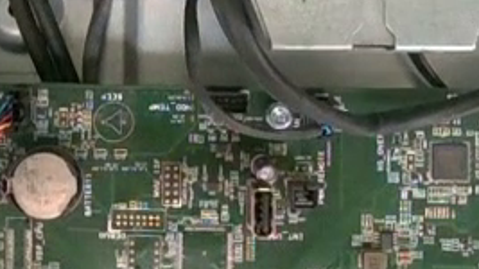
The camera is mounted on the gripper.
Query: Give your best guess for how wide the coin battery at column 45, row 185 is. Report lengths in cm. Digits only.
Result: 2.3
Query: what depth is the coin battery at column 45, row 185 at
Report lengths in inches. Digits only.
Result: 8.4
